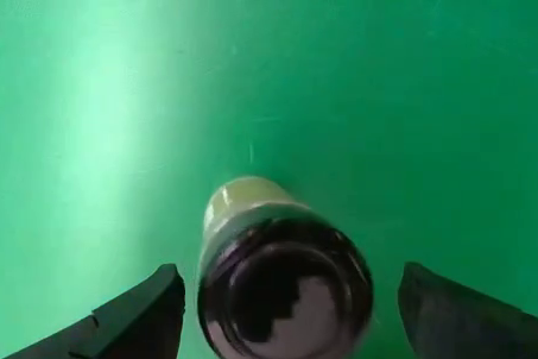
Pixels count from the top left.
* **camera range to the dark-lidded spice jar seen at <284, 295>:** 9 centimeters.
